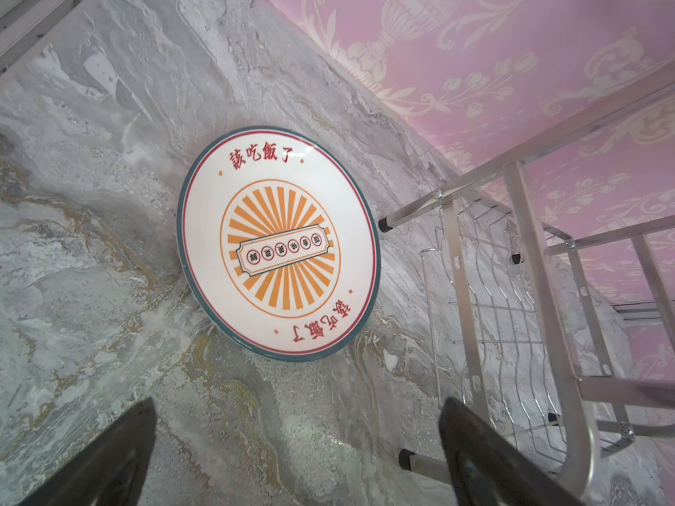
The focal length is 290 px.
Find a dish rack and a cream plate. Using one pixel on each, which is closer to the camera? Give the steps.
Dish rack: at (531, 387), depth ≈ 43.0 cm
Cream plate: at (279, 244), depth ≈ 27.0 cm
Depths: 27.0 < 43.0
Closer: cream plate
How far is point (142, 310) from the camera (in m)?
0.205
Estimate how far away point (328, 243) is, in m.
0.299
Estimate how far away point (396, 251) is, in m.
0.359
